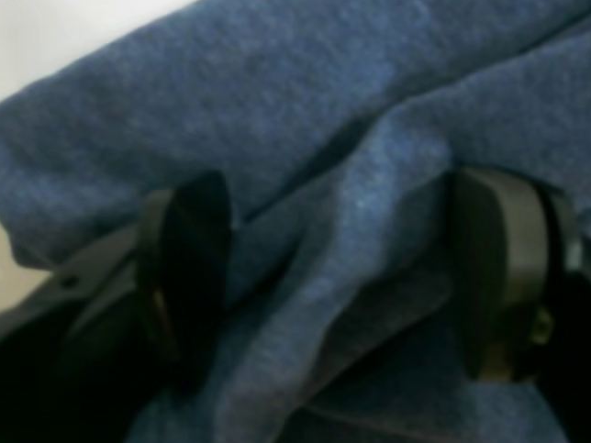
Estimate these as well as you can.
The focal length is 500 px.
Prompt: Could you check if pixel (337, 78) is closer to the camera than 20 centimeters?
Response: yep

Prompt: Could you check if pixel (250, 258) is closer to the camera than 4.8 centimeters?
Response: nope

Prompt: Could you check if pixel (561, 235) is closer to the camera than 4 centimeters?
Response: nope

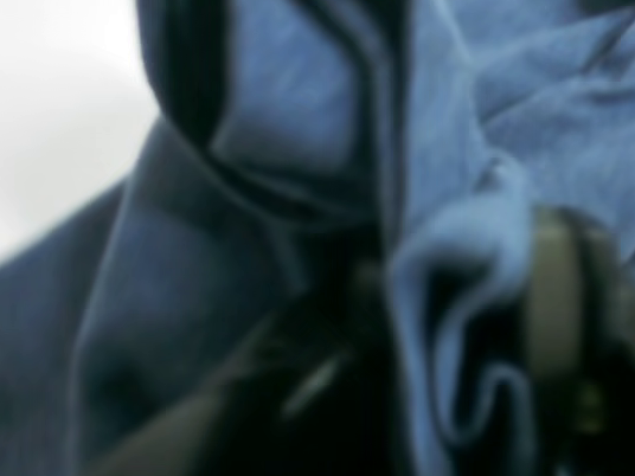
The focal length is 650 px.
Prompt: Could you check if pixel (89, 127) is closer to the camera than 16 centimeters?
Response: nope

Prompt: Could you check if pixel (63, 45) is closer to the camera than 47 centimeters?
Response: yep

Prompt: Could you check if pixel (58, 127) is closer to the camera than 33 centimeters?
Response: yep

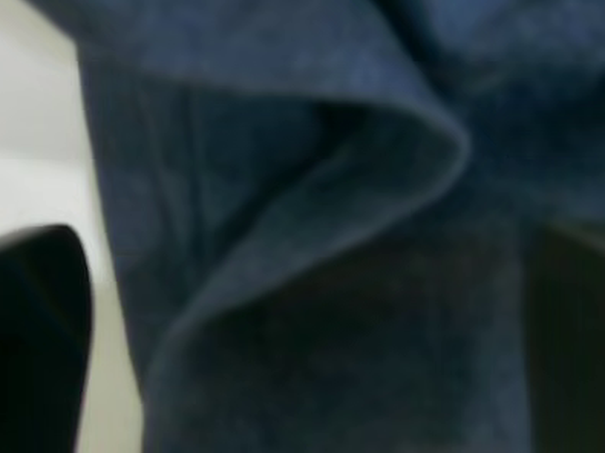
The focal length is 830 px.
Prompt: Could you check if pixel (5, 28) is closer to the camera than 10 centimeters?
Response: nope

Prompt: Could you check if pixel (493, 74) is closer to the camera than 30 centimeters?
Response: yep

Prompt: Could you check if pixel (210, 351) is closer to the camera than 9 centimeters?
Response: nope

